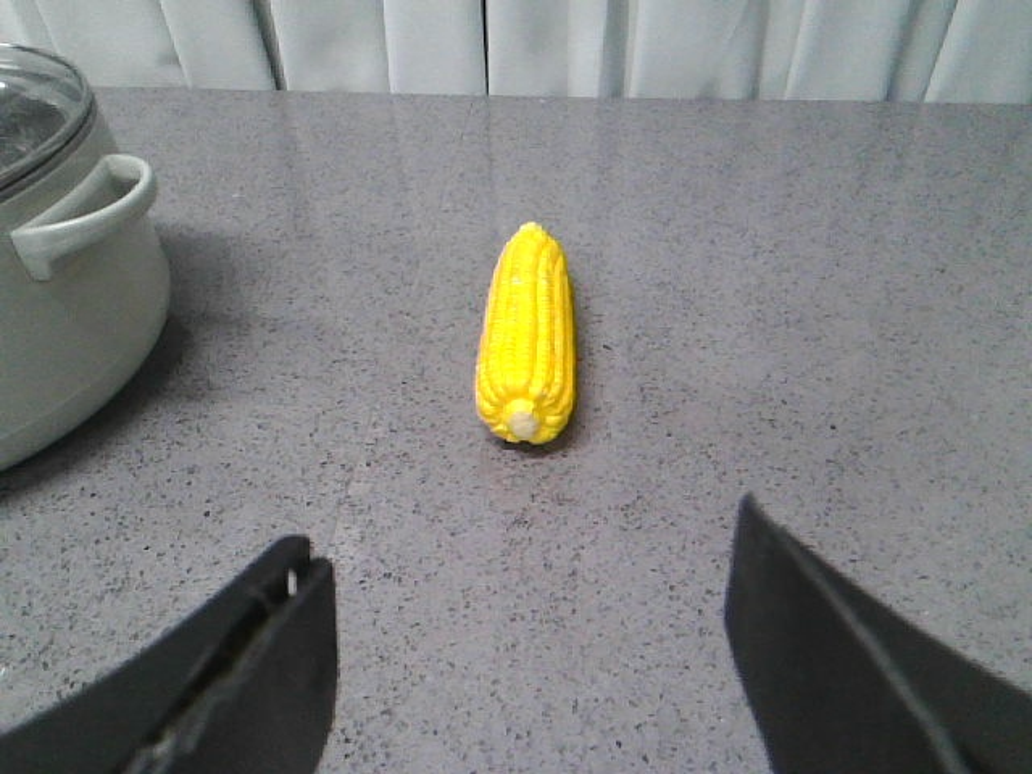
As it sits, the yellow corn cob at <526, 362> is 47 millimetres tall.
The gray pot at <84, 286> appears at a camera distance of 368 millimetres.
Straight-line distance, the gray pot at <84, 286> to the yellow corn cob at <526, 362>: 206 millimetres.
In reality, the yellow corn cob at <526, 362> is 48 millimetres wide.
